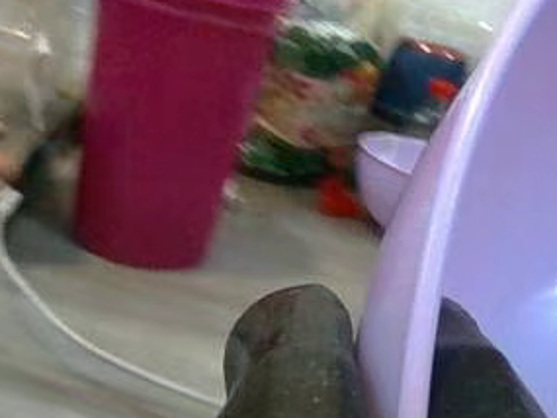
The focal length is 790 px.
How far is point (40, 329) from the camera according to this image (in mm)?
353

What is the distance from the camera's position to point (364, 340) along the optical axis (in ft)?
0.246

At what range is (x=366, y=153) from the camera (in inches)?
23.25

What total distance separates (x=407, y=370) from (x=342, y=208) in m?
0.563

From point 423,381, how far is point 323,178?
0.619 meters

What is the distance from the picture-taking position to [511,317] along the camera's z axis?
0.125 m

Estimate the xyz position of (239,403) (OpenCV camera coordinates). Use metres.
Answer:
(-0.003, 0.017, 0.067)

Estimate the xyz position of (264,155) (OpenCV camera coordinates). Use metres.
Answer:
(-0.012, -0.044, 0.656)

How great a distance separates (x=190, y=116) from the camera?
412mm

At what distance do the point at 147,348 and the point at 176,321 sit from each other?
3.5 centimetres

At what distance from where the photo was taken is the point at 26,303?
0.371 metres

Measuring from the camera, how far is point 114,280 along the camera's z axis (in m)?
0.418

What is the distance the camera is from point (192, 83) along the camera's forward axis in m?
0.405

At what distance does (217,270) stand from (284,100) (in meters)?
0.220

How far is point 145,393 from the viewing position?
326 millimetres

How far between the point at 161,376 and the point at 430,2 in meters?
0.507

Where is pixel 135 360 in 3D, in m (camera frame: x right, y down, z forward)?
(-0.064, 0.067, 0.349)

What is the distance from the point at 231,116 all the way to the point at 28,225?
0.443ft
